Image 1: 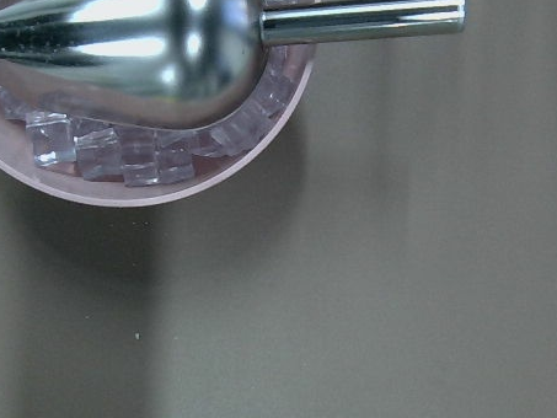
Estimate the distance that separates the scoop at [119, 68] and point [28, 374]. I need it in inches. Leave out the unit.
8.5
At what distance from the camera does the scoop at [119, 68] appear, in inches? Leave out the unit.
11.1
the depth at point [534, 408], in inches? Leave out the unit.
15.1
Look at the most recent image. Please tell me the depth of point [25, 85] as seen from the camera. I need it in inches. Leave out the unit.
11.9
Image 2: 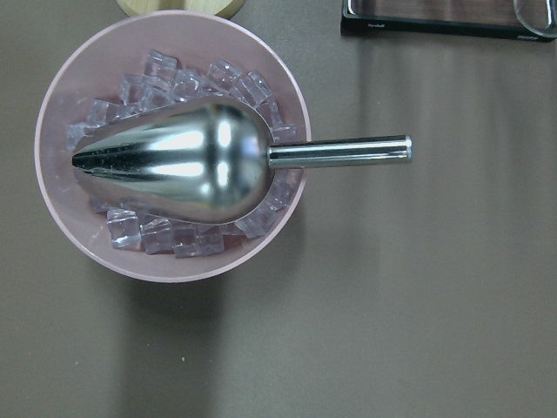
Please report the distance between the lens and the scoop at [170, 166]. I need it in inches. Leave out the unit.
11.0
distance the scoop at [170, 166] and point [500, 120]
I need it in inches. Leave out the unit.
12.4
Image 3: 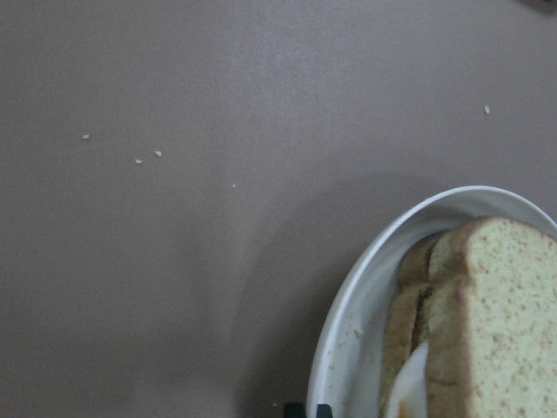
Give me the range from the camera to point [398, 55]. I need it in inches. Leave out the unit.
9.4
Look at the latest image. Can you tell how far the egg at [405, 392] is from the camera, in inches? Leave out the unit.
5.8
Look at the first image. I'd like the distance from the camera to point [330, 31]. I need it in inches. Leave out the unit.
10.7
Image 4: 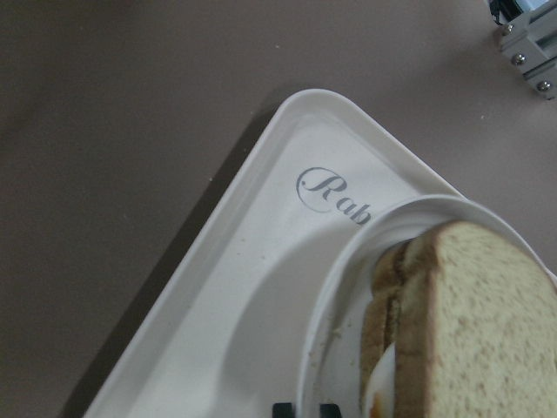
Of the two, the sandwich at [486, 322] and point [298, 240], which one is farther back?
point [298, 240]
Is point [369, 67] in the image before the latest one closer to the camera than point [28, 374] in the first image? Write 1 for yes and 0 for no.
1
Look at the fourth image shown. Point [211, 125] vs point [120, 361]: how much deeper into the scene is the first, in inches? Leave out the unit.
1.8
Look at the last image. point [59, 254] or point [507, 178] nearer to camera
point [59, 254]
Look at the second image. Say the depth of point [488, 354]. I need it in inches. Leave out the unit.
14.7
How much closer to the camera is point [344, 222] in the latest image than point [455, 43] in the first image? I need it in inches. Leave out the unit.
7.0
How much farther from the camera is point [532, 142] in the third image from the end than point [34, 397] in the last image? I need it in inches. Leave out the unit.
9.7
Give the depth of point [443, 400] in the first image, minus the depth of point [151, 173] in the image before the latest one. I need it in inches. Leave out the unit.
8.4
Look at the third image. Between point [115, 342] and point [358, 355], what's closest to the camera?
point [115, 342]
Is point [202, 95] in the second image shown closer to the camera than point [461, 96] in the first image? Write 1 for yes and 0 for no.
1
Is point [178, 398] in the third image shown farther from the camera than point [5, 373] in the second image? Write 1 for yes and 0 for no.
0
